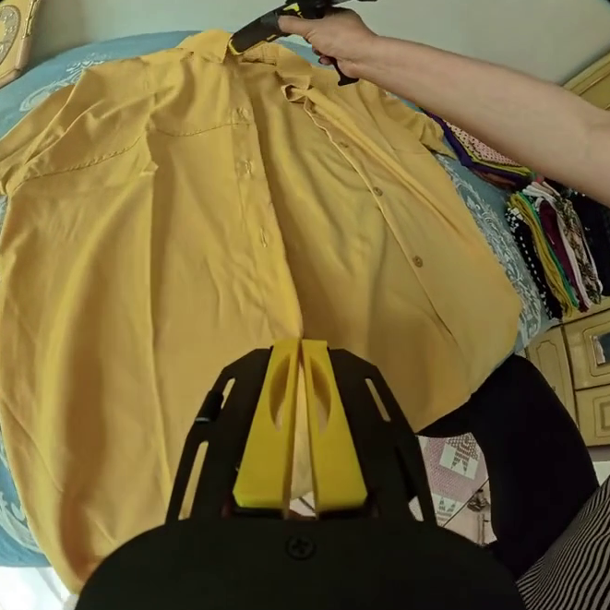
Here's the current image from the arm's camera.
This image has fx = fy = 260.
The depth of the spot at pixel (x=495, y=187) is 76.8 centimetres.
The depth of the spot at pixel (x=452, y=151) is 70.4 centimetres.
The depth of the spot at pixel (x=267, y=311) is 25.7 centimetres.
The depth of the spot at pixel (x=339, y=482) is 5.8 centimetres.
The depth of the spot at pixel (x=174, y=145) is 30.0 centimetres.
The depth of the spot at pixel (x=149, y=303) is 21.7 centimetres.
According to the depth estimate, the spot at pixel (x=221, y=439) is 6.9 centimetres from the camera.
